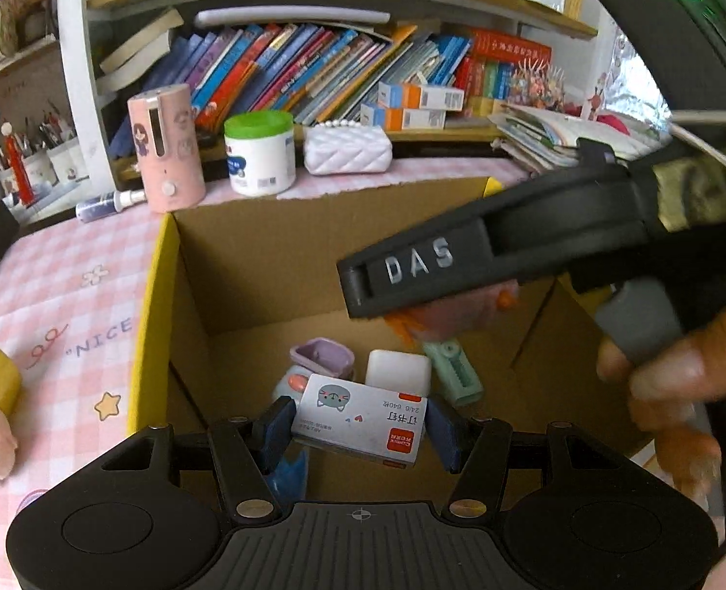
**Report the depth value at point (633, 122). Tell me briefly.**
Estimated at 102.3 centimeters.

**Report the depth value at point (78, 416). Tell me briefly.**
Estimated at 21.2 centimeters.

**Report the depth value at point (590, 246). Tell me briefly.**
Estimated at 7.6 centimeters.

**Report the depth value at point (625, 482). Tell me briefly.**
Estimated at 5.5 centimeters.

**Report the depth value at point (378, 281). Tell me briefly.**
Estimated at 10.0 centimeters.

